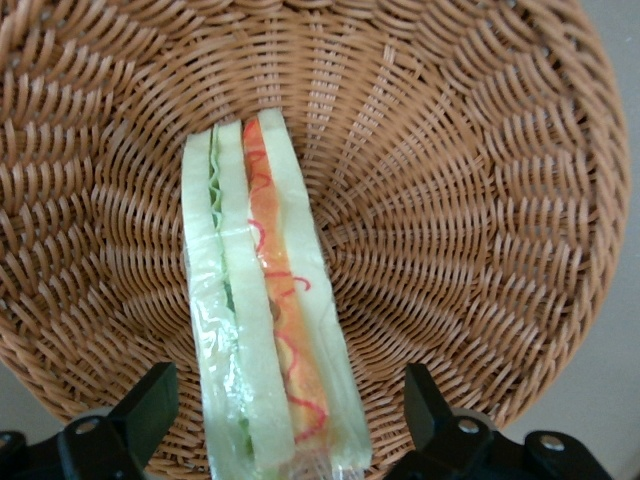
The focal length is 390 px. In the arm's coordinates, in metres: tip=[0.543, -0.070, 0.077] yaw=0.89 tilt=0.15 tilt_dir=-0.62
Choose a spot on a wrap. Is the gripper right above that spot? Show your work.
Wrap: at (286, 405)
Going straight down, the gripper lands at: (293, 369)
Error right in the picture ≈ 0.001 m
Error up in the picture ≈ 0.018 m (as if seen from straight overhead; perspective puts the point's pixel below the landing spot)
Picture right, in the arm's axes = (cos(yaw), sin(yaw)) = (cos(0.89), sin(0.89)) = (0.629, 0.777)
Picture up, in the arm's axes = (-sin(yaw), cos(yaw)) = (-0.777, 0.629)
Move = error right * picture right + error up * picture up = 0.001 * (0.629, 0.777) + 0.018 * (-0.777, 0.629) = (-0.013, 0.012) m
Target = tip + move = (0.543, -0.070) + (-0.013, 0.012) = (0.530, -0.058) m
Length of the move = sqrt((-0.013)^2 + 0.012^2) = 0.018 m
Lined up (within 0.02 m)? 0.018 < 0.02, so yes
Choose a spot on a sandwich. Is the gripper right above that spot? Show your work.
Sandwich: at (265, 319)
Going straight down, the gripper lands at: (293, 369)
Error right in the picture ≈ -0.007 m
Error up in the picture ≈ 0.037 m
Picture right, in the arm's axes = (cos(yaw), sin(yaw)) = (cos(0.89), sin(0.89)) = (0.629, 0.777)
Picture up, in the arm's axes = (-sin(yaw), cos(yaw)) = (-0.777, 0.629)
Move = error right * picture right + error up * picture up = -0.007 * (0.629, 0.777) + 0.037 * (-0.777, 0.629) = (-0.033, 0.018) m
Target = tip + move = (0.543, -0.070) + (-0.033, 0.018) = (0.510, -0.052) m
Length of the move = sqrt((-0.033)^2 + 0.018^2) = 0.038 m
Lined up (within 0.02 m)? 0.038 >= 0.02, so no
